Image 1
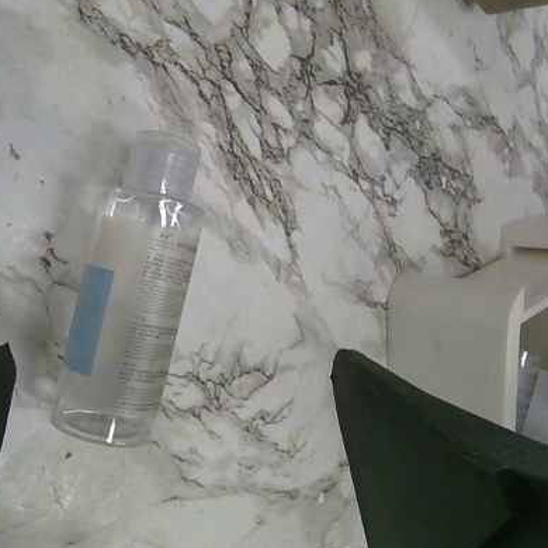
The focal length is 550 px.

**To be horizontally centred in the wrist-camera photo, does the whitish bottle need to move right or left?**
right

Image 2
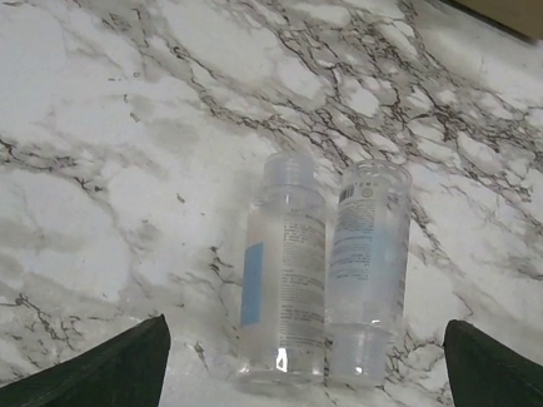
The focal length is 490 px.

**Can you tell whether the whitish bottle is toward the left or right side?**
right

